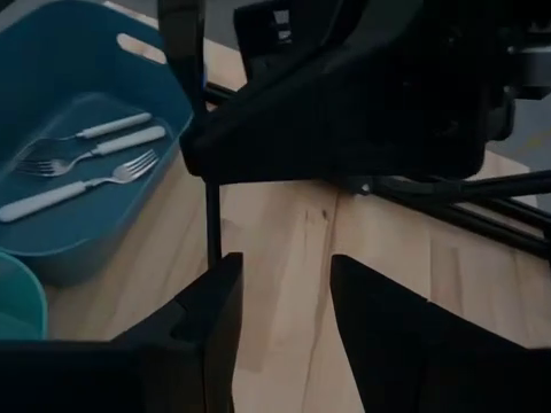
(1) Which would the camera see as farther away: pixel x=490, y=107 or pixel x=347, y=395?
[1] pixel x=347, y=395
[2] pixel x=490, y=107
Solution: 1
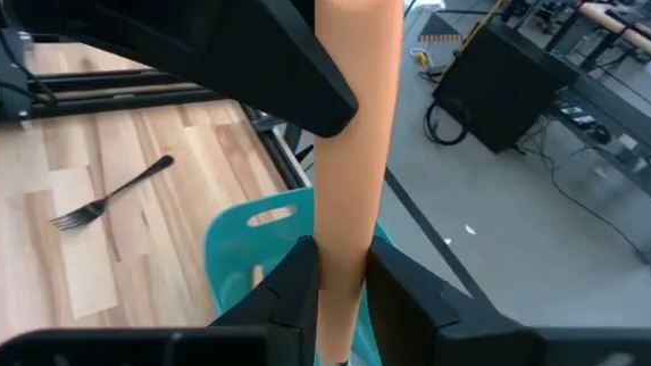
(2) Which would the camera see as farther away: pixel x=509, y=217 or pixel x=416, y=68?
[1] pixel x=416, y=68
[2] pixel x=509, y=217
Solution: 1
